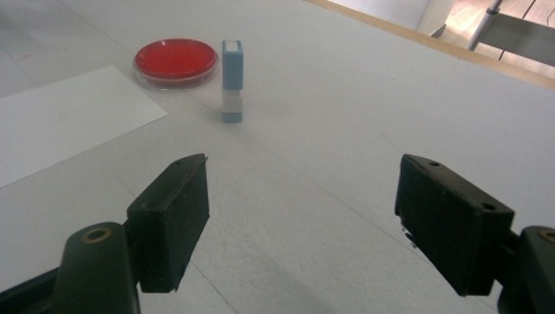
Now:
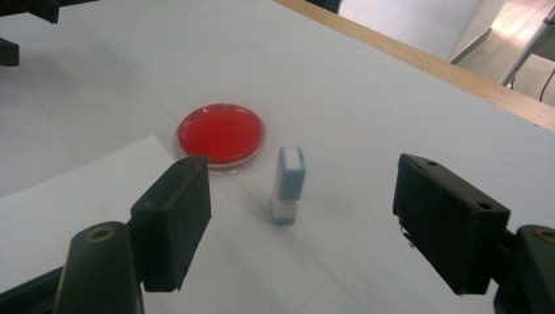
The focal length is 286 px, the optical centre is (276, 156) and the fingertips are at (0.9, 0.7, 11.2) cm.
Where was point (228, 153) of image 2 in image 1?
[183, 72]
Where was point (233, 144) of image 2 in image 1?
[188, 66]
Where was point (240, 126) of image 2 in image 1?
[194, 53]
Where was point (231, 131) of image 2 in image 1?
[186, 58]
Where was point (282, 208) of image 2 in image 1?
[227, 99]
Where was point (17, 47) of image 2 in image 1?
out of view
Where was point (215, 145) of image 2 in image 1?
[171, 67]
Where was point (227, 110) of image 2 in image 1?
[183, 43]
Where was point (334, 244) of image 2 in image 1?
[277, 133]
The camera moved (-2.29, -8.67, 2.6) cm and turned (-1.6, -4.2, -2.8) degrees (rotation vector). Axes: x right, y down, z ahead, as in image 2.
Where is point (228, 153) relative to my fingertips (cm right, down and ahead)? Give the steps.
Same point in image 1: (183, 72)
Lens distortion: small
Corrected for the turn = (183, 72) rotated by (1.6, 4.2, 2.8) degrees = (209, 61)
Parallax in y = 61 - 153 = -92 px
Pixels from centre = 61 - 156 = -95 px
Depth = (focal length × move down - pixels from centre × move ahead) / parallax = (286 × (-8.67) - (-95) × 2.6) / (-92) = (-2479.62 - (-247)) / (-92) = -2232.62 / (-92) = 24.3 cm
Right of the camera = (x - centre x) × depth / focal length = (228 - 276) × 24.3 / 286 = -4.1 cm
Down from the camera = (y - centre y) × depth / focal length = (153 - 156) × 24.3 / 286 = -0.3 cm
From the fingertips = (right, down, depth) - fingertips = (-4.1, -0.3, 24.3) - (0.9, 0.7, 11.2) = (-5.0, -1.0, 13.1) cm
Between the fingers? no
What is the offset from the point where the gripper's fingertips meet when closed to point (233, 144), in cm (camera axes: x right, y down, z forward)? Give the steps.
Same point in image 1: (188, 66)
Lens distortion: small
Corrected for the turn = (188, 66) rotated by (1.6, 4.2, 2.8) degrees = (214, 55)
Parallax in y = 55 - 144 = -89 px
Pixels from centre = 55 - 156 = -101 px
Depth = (focal length × move down - pixels from centre × move ahead) / parallax = (286 × (-8.67) - (-101) × 2.6) / (-89) = (-2479.62 - (-262.6)) / (-89) = -2217.02 / (-89) = 24.9 cm
Right of the camera = (x - centre x) × depth / focal length = (233 - 276) × 24.9 / 286 = -3.7 cm
Down from the camera = (y - centre y) × depth / focal length = (144 - 156) × 24.9 / 286 = -1.0 cm
From the fingertips = (right, down, depth) - fingertips = (-3.7, -1.0, 24.9) - (0.9, 0.7, 11.2) = (-4.6, -1.7, 13.7) cm
Between the fingers? no
